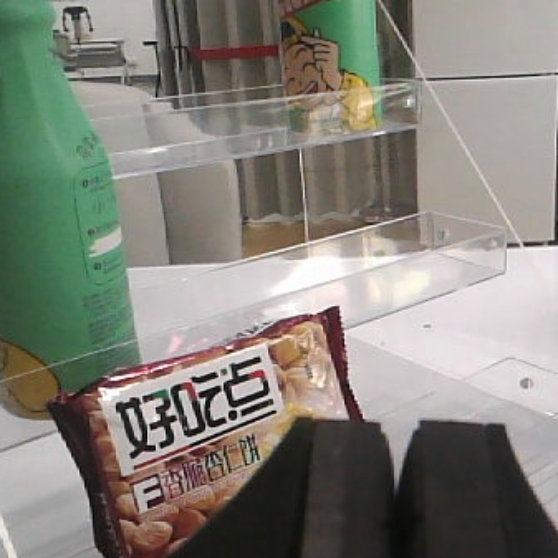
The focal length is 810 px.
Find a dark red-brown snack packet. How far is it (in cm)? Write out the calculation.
Position in the image: (164, 437)
Opposite edges: (87, 487), (351, 395)
Size in the image = √((351 − 87)² + (487 − 395)²) = 280 px
Physical size ≈ 13.2 cm
Depth = focal length × physical size / size in the image = 810 × 13.2 / 280 = 38.2 cm
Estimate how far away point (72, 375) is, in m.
0.363
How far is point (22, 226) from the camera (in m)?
0.342
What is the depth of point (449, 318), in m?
0.751
